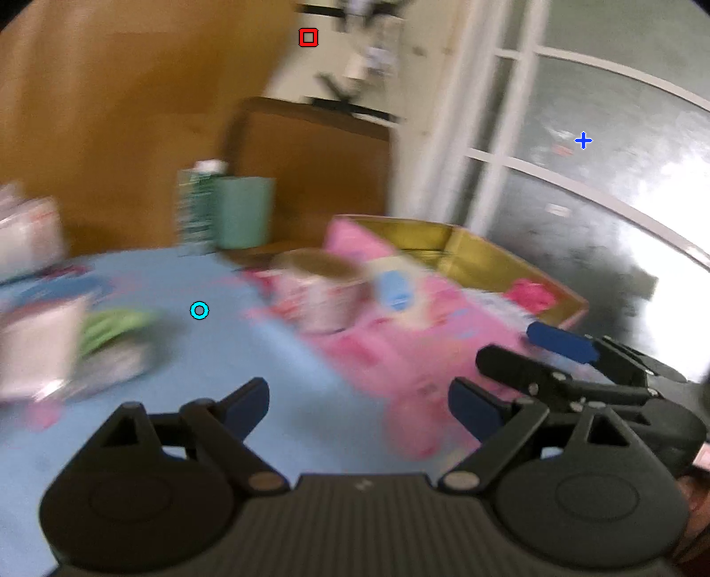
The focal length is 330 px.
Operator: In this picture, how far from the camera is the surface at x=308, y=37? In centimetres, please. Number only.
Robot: 41.0
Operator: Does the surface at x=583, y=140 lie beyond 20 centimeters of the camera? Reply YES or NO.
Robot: YES
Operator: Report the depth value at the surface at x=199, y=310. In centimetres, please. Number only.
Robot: 28.6
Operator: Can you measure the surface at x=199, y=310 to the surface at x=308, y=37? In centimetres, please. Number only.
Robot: 46.6
